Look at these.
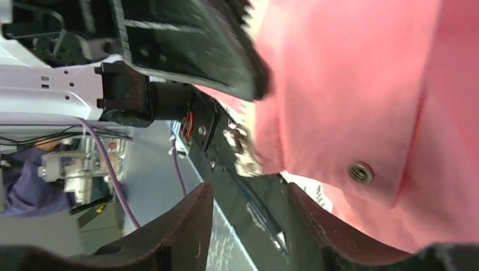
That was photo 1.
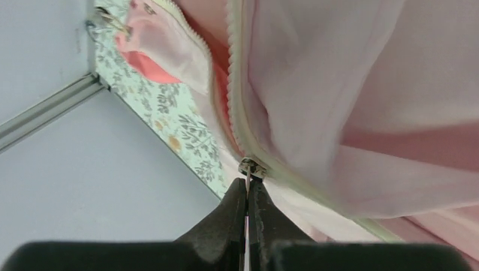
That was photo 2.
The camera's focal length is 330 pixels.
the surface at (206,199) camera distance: 640 millimetres
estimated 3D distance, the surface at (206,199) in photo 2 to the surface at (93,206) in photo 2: 204 millimetres
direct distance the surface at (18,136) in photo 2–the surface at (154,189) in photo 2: 245 millimetres
